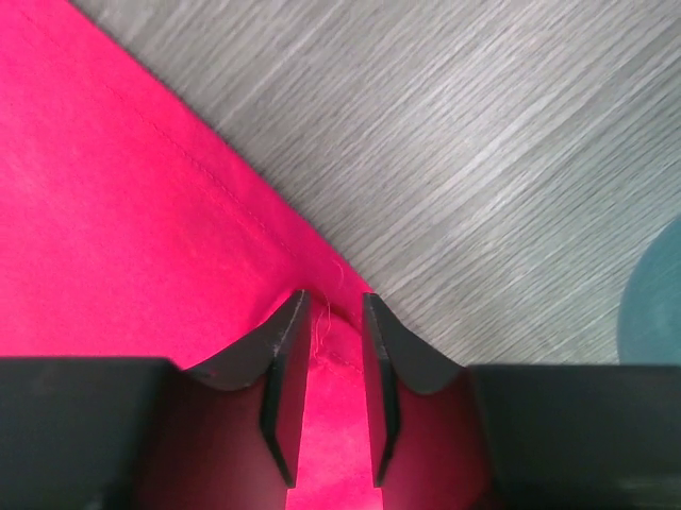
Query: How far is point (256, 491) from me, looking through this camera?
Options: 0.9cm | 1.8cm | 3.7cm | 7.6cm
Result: 7.6cm
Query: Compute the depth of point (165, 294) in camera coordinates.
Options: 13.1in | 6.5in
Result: 6.5in
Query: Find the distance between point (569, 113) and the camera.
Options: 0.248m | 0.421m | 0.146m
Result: 0.146m
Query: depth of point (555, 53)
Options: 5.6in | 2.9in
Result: 5.6in
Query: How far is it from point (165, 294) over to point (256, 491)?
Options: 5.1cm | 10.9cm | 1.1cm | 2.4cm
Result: 10.9cm
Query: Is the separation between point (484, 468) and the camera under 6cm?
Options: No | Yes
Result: Yes
